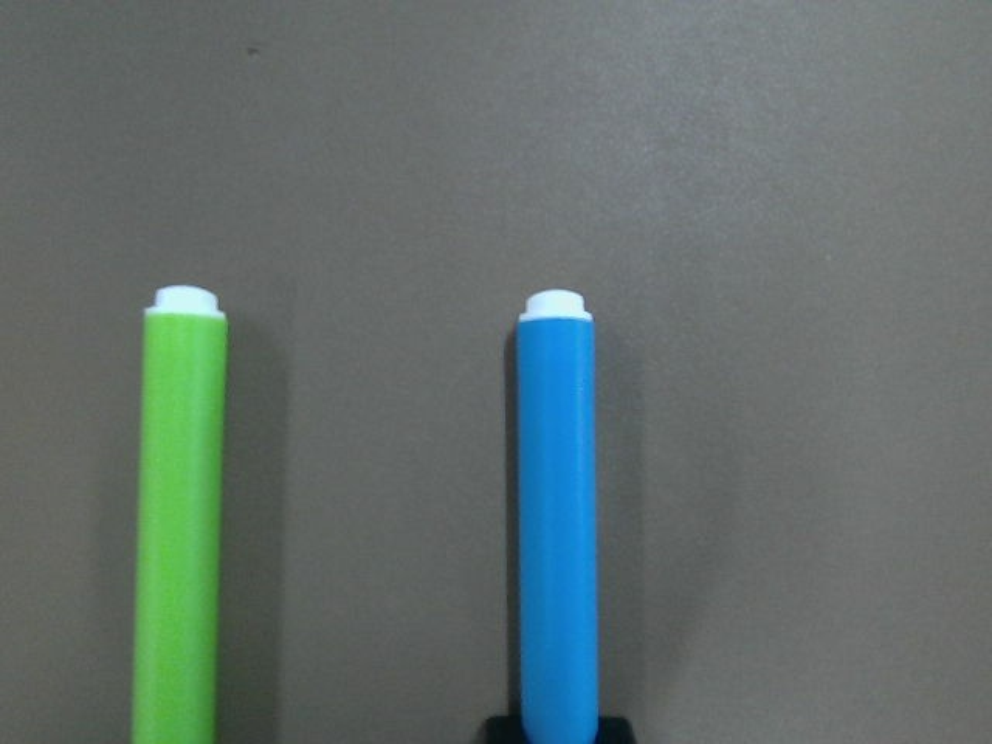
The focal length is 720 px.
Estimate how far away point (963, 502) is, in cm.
15.7
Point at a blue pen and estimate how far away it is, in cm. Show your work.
Location: (560, 685)
Edges: (519, 517), (593, 516)
Span in pixels = √((593 − 519)² + (517 − 516)²) = 74 px
True span ≈ 1.5 cm
Depth = focal length × true span / span in pixels = 720 × 1.5 / 74 = 14.6 cm
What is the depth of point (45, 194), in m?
0.156
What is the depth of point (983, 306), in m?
0.160
